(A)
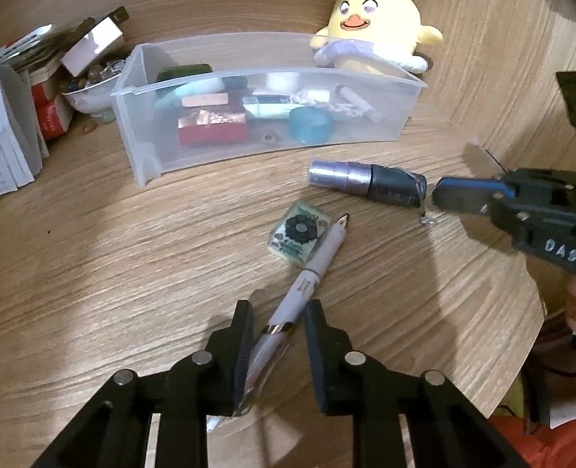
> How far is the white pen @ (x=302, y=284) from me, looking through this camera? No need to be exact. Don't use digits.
One hundred thirty-two millimetres.
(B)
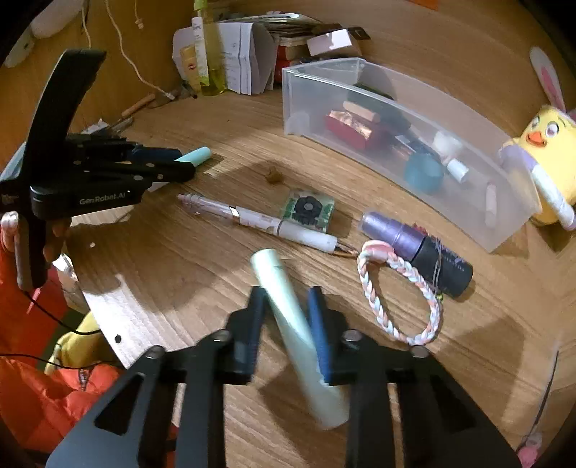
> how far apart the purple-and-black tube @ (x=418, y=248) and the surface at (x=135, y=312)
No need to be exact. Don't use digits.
One hundred ninety-one millimetres.
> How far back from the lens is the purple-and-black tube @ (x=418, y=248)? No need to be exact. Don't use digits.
One hundred twenty-two millimetres.
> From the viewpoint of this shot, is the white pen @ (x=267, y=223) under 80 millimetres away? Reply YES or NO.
NO.
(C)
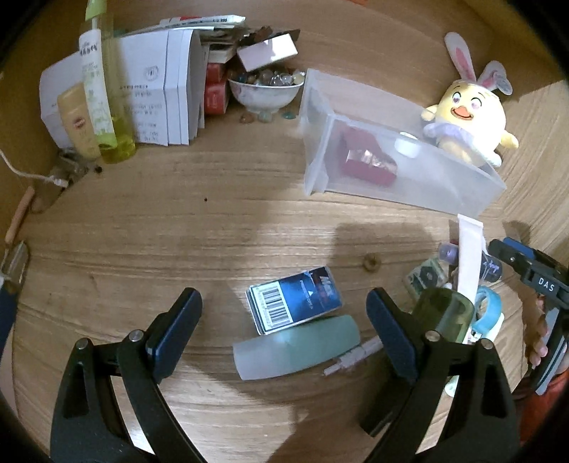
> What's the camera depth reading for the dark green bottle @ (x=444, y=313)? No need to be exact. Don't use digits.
Eighty-seven millimetres.
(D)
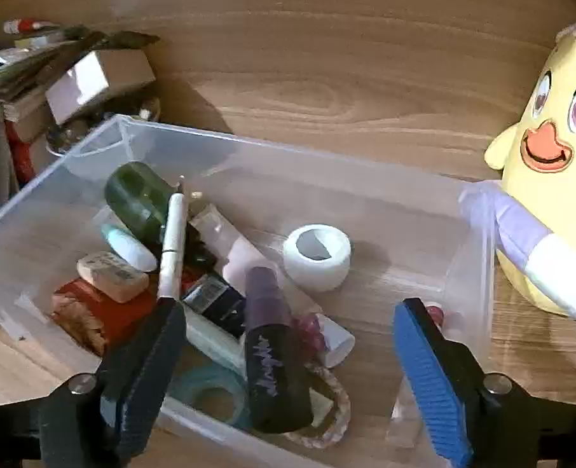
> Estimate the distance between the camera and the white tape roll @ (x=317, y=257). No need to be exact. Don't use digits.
Two hundred forty-three millimetres.
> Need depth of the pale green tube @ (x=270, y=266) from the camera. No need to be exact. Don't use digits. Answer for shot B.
One hundred twenty-three millimetres.
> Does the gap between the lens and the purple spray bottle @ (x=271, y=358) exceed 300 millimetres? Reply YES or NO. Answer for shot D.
NO.
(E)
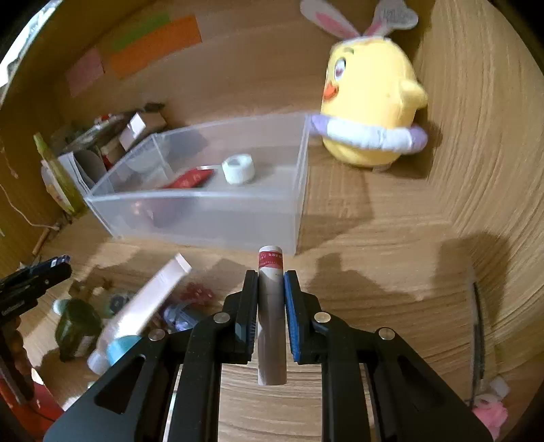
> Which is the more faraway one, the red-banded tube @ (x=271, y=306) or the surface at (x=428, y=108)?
The surface at (x=428, y=108).
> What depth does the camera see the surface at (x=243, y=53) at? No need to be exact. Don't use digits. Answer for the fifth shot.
Two hundred fifty-eight millimetres.
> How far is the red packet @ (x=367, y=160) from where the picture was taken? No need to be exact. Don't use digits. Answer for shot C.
One hundred sixty-three millimetres.
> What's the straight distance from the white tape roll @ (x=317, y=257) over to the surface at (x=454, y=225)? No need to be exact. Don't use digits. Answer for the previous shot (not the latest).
Eighty-six millimetres.
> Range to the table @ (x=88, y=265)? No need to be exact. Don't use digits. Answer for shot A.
One hundred thirty-one millimetres.
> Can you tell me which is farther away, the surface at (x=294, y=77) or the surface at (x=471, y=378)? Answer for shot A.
The surface at (x=294, y=77).
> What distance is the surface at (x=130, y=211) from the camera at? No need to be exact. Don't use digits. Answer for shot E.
One hundred eighty-seven millimetres.
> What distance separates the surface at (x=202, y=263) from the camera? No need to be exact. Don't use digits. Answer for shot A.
One hundred forty-four millimetres.
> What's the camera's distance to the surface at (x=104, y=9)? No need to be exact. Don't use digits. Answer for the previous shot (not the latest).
Two hundred ninety-three millimetres.
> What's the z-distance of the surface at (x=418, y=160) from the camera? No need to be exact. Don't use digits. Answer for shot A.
Two hundred thirty-eight millimetres.
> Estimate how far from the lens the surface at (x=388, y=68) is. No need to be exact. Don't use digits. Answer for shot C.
Two hundred eighty-four millimetres.
